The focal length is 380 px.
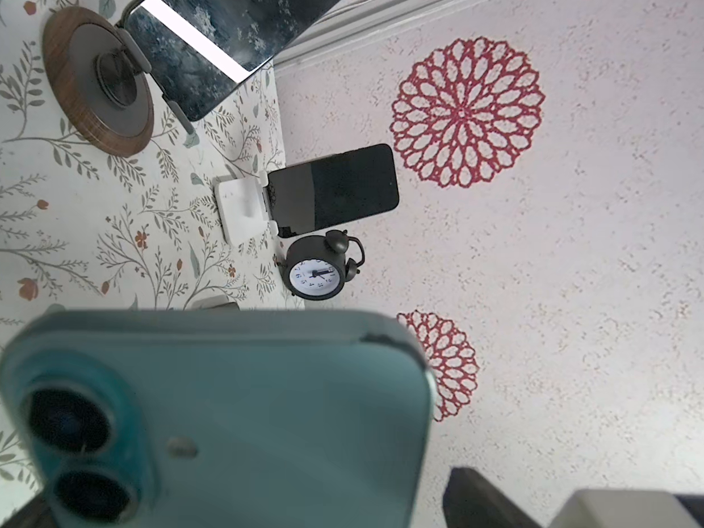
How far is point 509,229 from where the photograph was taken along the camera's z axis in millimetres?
631

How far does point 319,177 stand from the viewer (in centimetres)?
42.7

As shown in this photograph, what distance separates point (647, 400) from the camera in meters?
0.61

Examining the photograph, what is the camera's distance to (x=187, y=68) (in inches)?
8.79

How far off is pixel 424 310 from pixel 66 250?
54.2 centimetres

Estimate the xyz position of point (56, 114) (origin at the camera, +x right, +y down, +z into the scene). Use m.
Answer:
(-0.183, -0.088, 0.206)

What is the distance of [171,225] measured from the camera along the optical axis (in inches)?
11.97

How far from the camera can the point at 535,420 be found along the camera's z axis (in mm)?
633

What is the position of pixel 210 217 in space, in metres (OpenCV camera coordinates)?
(-0.146, -0.045, 0.369)

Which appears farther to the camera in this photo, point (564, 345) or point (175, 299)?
point (564, 345)

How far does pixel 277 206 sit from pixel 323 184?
5.6cm

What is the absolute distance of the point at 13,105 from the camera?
0.18 m

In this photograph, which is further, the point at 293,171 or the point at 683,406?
the point at 683,406

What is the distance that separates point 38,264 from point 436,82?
609 millimetres

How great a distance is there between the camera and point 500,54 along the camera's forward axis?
0.62 m

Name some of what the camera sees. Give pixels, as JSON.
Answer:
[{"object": "teal phone", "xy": [231, 465]}]

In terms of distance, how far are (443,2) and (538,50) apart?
15.2cm

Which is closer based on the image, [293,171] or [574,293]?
[293,171]
